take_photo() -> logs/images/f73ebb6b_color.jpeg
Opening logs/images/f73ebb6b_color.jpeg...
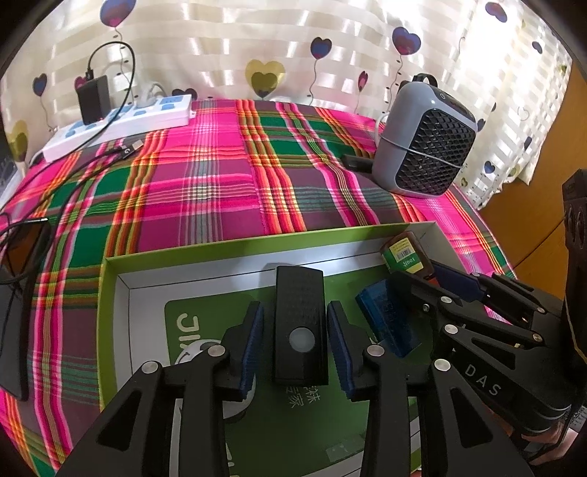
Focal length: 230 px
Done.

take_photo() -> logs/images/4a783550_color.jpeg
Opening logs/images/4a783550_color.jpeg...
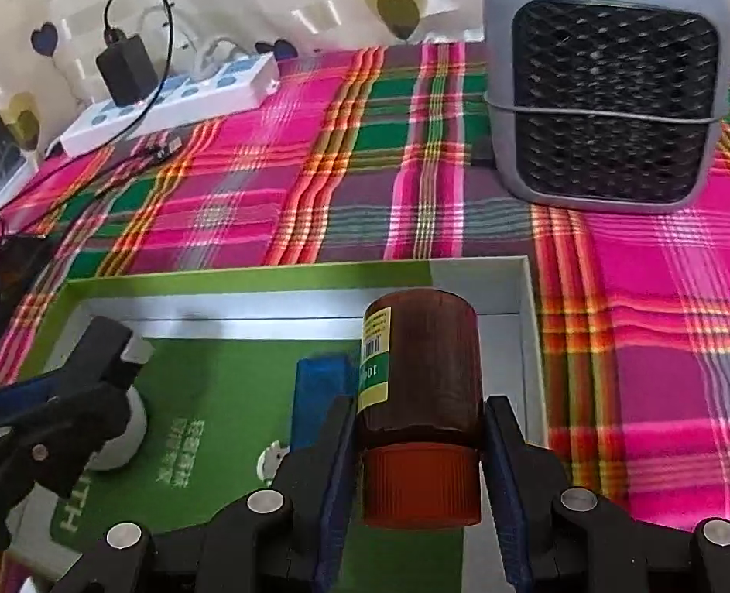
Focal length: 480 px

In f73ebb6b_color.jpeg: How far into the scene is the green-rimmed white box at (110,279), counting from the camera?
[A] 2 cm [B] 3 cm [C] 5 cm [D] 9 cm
D
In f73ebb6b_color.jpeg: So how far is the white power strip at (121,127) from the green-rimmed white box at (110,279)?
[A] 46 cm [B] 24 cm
B
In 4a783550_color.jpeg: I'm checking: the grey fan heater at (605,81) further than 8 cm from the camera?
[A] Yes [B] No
A
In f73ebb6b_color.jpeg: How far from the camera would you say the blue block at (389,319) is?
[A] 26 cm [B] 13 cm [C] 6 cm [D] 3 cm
B
